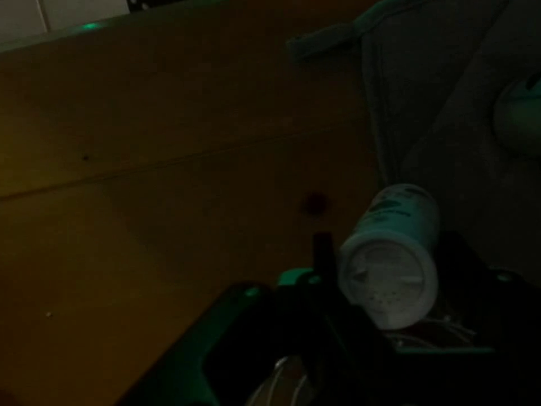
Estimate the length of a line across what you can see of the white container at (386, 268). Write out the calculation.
Physical size: about 3.3 cm
Edges: (340, 255), (432, 257)
Apparent size = sqrt((432 - 340)^2 + (257 - 255)^2) = 92 px
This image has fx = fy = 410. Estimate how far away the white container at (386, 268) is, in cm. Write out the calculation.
Distance from the camera = focal length * physical size / apparent size = 410 * 3.3 / 92 = 14.7 cm
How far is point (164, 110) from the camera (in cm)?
23.8
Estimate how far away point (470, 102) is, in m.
0.23
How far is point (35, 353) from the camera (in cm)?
27.1
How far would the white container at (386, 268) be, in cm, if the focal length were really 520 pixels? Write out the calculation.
Distance from the camera = focal length * physical size / apparent size = 520 * 3.3 / 92 = 18.7 cm
